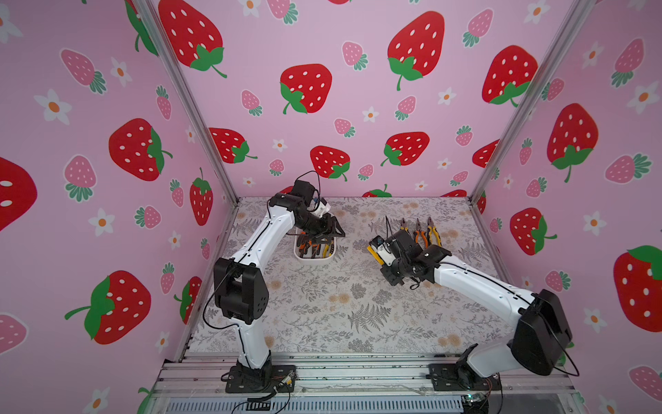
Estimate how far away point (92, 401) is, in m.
0.562
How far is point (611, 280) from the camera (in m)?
0.624
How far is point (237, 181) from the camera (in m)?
1.185
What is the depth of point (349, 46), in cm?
79.3
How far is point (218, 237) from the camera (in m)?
1.134
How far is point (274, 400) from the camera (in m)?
0.719
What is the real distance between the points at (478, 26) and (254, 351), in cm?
108.8
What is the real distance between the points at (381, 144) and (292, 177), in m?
0.432
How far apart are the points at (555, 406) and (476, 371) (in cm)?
32.4
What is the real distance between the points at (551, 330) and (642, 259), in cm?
34.7
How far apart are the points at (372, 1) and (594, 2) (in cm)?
59.3
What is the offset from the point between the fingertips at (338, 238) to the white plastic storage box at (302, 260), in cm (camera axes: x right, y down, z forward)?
-14.0, 9.5, 13.0
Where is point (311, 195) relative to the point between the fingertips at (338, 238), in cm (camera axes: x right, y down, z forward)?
-8.0, -13.3, -9.6
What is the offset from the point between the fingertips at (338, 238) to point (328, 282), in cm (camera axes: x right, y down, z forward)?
-4.0, 17.5, 11.5
